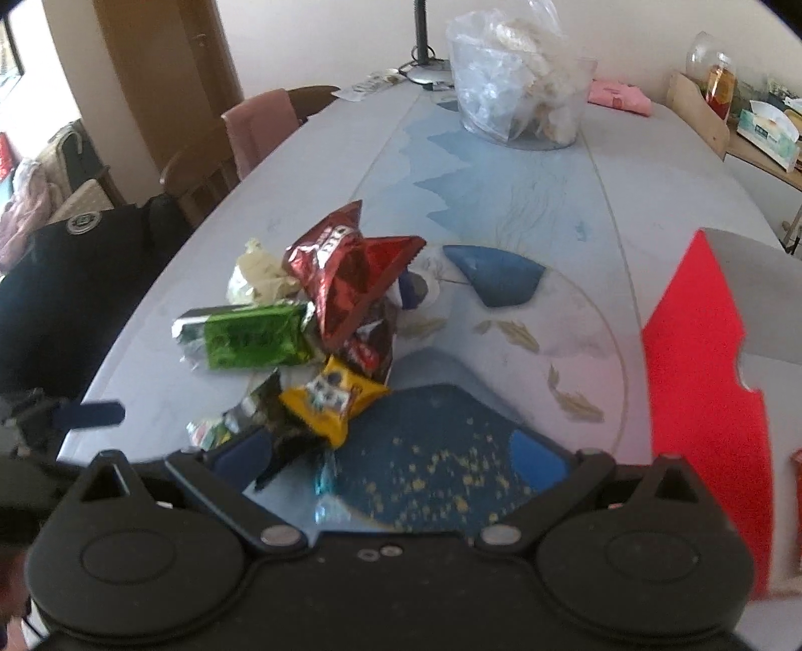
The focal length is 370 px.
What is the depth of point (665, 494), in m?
0.07
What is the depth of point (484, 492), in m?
0.20
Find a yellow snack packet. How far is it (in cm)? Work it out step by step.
Pixel: (338, 394)
Endpoints: (307, 423), (354, 372)
Apparent span = √((354 − 307)² + (423 − 372)²) = 69 px
Actual span ≈ 4.3 cm
Distance from the camera = focal length × actual span ÷ apparent span = 370 × 4.3 ÷ 69 = 23.1 cm
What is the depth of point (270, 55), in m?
0.82
